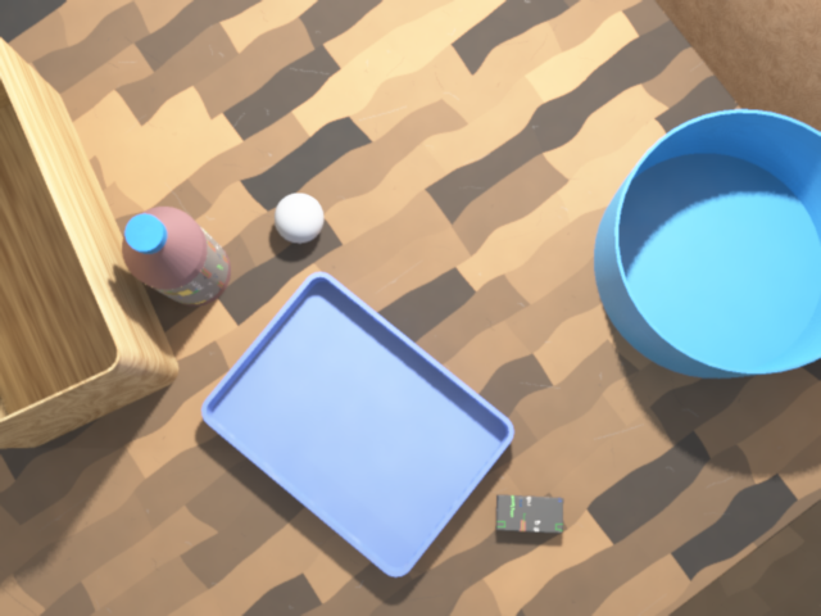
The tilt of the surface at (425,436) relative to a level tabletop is 0 degrees.
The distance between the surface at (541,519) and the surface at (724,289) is 284 mm.
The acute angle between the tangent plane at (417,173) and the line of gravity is 90 degrees.
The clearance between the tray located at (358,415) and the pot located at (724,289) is 138 mm.
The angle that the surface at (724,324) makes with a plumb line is 90 degrees.
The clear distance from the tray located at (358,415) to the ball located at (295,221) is 33 mm.
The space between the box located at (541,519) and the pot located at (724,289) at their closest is 156 mm.
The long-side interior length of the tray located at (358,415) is 234 mm.
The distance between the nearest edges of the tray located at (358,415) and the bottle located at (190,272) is 60 mm.
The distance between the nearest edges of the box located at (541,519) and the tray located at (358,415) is 23 mm.
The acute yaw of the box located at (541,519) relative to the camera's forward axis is 86 degrees.
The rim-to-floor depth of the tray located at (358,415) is 26 mm.
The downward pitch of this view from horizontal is 82 degrees.
